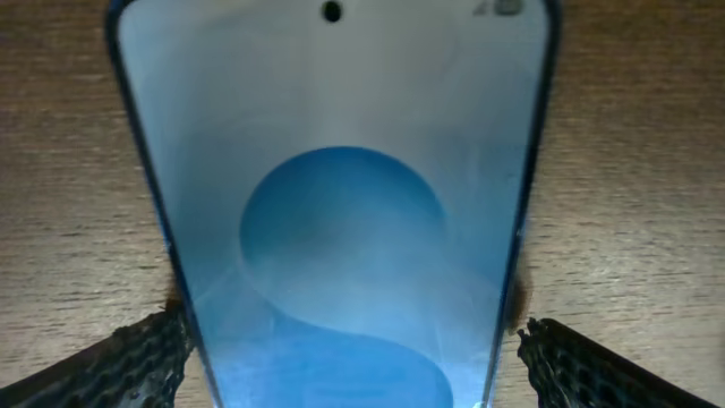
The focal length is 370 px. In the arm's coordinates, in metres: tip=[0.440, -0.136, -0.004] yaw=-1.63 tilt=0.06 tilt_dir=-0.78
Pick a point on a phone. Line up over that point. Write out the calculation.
Phone: at (335, 117)
Going straight down, the gripper lands at: (359, 334)
Gap right in the picture ≈ -0.004 m
Gap up in the picture ≈ 0.056 m
Picture right, in the arm's axes = (cos(yaw), sin(yaw)) = (cos(-1.63), sin(-1.63)) = (-0.059, -0.998)
Picture up, in the arm's axes = (-sin(yaw), cos(yaw)) = (0.998, -0.059)
Move = gap right * picture right + gap up * picture up = -0.004 * (-0.059, -0.998) + 0.056 * (0.998, -0.059) = (0.056, 0.001) m
Goal = tip + move = (0.440, -0.136) + (0.056, 0.001) = (0.496, -0.135) m
Distance to move = sqrt(0.056^2 + 0.001^2) = 0.056 m
Lined up to begin with (within 0.02 m)? 0.056 >= 0.02, so no
